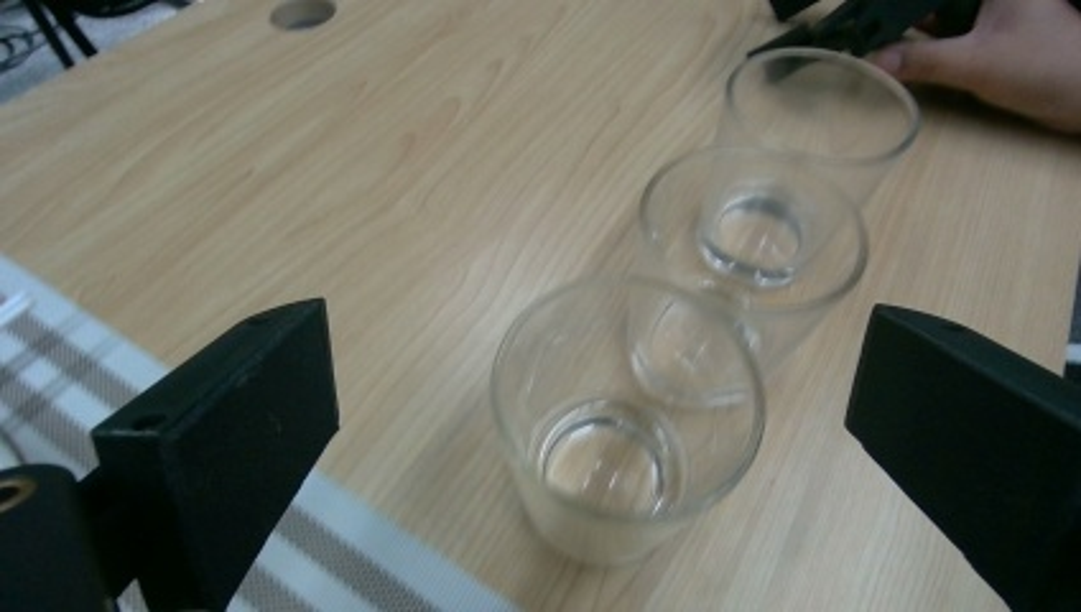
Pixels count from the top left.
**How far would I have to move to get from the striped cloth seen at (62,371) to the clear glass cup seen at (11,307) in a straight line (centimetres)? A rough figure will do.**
4 centimetres

